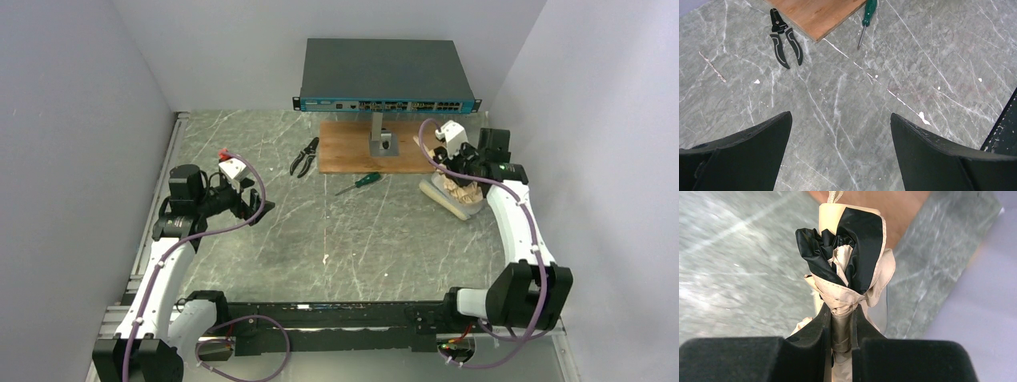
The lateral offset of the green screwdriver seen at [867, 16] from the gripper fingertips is 2.0 inches right.
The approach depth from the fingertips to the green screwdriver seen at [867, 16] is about 13.4 inches.
